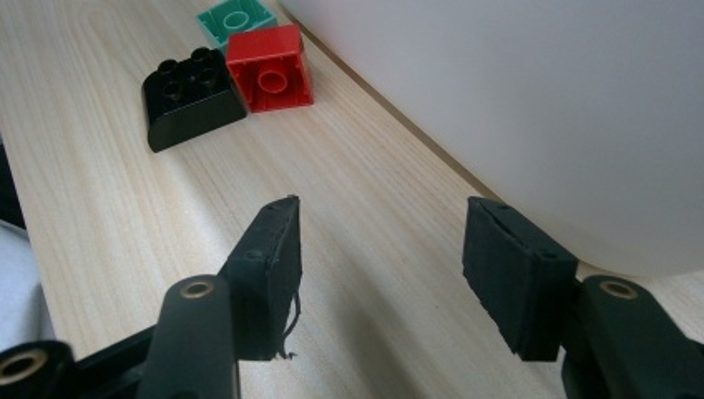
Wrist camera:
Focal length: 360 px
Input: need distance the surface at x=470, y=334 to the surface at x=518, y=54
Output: 88 millimeters
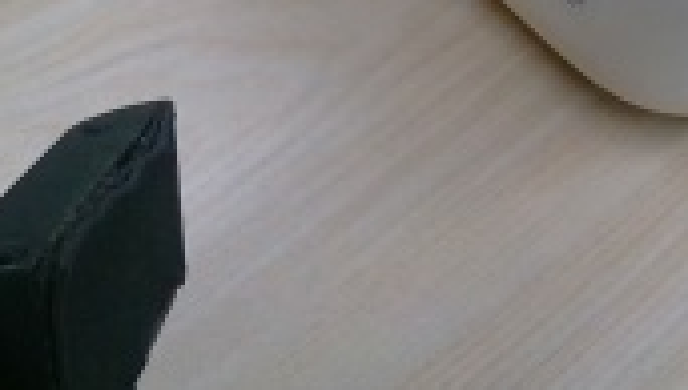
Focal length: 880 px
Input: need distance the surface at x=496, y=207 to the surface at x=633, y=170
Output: 34 millimeters
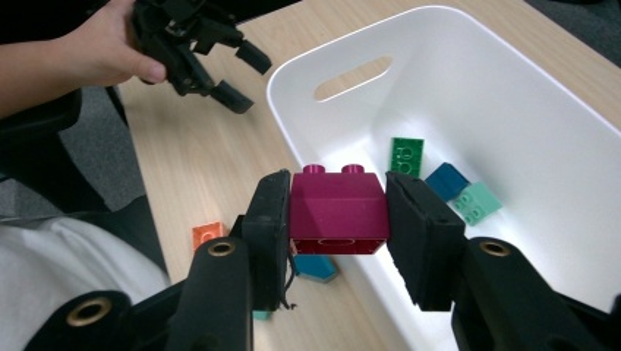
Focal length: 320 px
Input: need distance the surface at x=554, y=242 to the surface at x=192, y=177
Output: 367 millimeters
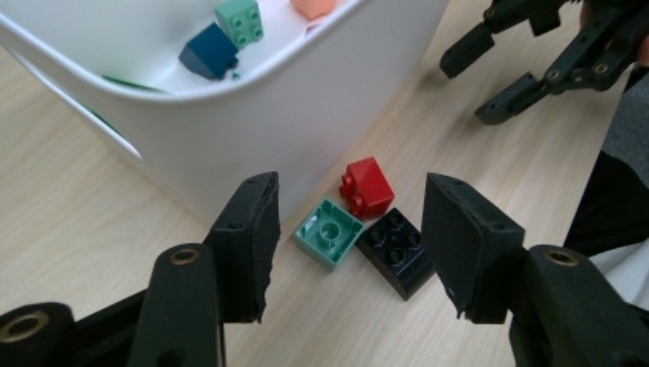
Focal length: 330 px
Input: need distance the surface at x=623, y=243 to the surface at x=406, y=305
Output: 235 millimeters
